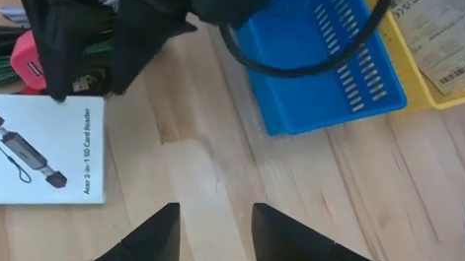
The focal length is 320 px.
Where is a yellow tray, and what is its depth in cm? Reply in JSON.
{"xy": [426, 97], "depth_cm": 26.9}
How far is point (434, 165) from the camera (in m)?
0.317
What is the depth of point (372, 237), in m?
0.292
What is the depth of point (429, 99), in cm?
26.8
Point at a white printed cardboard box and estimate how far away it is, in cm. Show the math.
Location: (24, 141)
Edge pixels: (23, 96), (23, 203)
Span in the image = 203 - 96 = 107 px
True span ~ 8.2 cm
Distance from the camera = focal length * true span / span in the image = 320 * 8.2 / 107 = 24.5 cm
